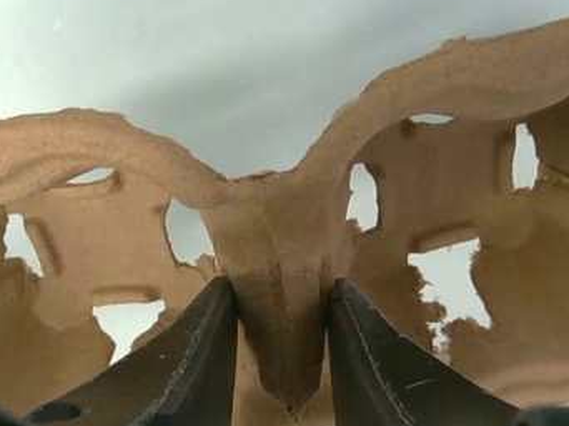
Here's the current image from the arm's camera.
closer: the spot at (298, 260) or the spot at (430, 356) = spot at (430, 356)
straight-line distance the spot at (278, 217) to the spot at (430, 356) (mm) = 50
sensor-to-spot at (127, 145) distance (mm) = 132
the spot at (529, 80) depth value (mm) = 133
direct distance the spot at (127, 145)–the spot at (92, 403) (mm) = 65
far object the spot at (386, 108) vs the spot at (92, 403) = spot at (386, 108)
